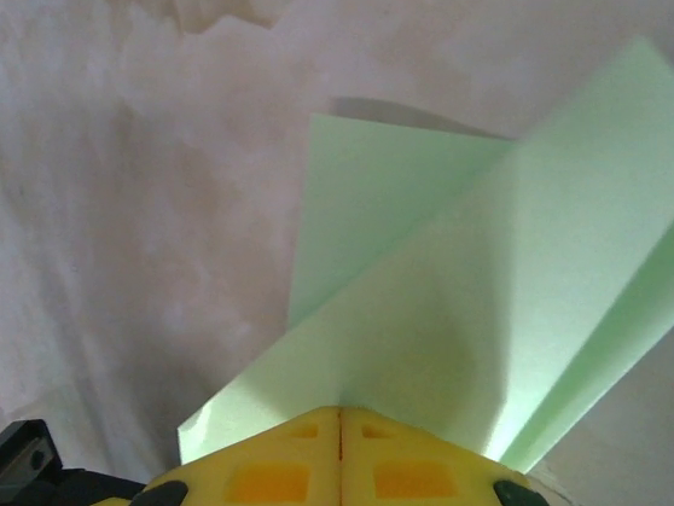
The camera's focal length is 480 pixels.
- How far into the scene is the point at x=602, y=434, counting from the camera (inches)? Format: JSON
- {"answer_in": 2.9}
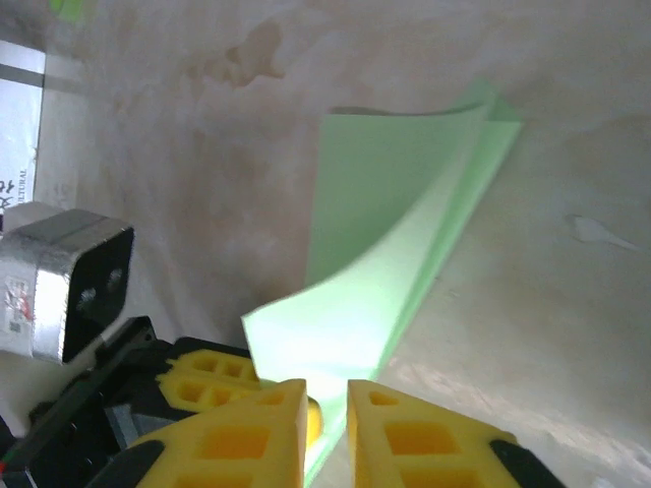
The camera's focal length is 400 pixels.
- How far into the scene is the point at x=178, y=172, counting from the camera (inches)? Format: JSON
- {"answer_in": 9.4}
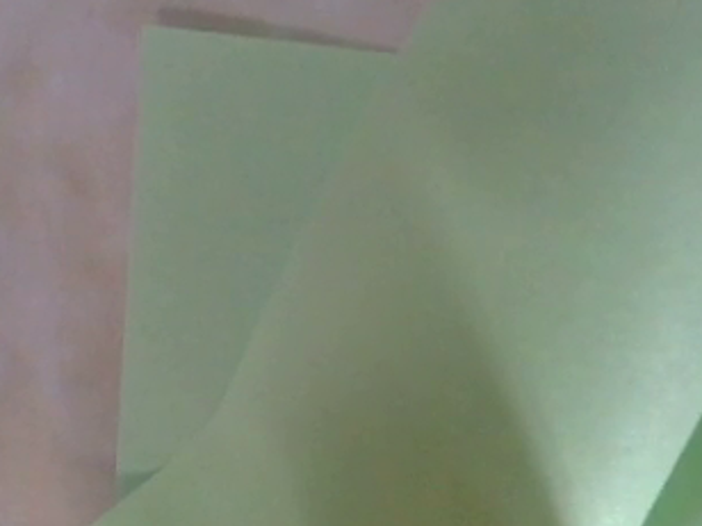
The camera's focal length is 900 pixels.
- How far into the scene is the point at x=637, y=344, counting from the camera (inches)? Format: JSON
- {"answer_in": 2.7}
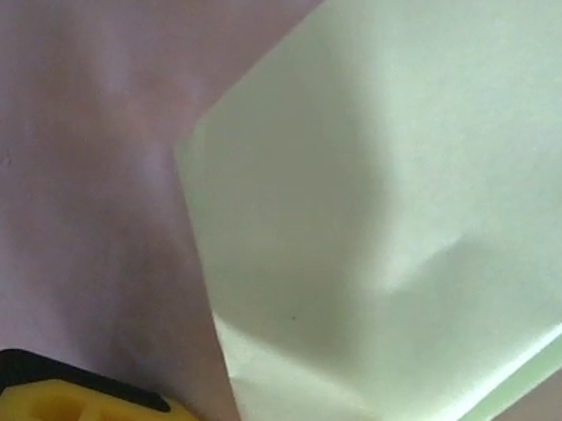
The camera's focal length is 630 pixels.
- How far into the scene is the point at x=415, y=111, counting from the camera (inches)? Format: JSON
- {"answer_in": 3.7}
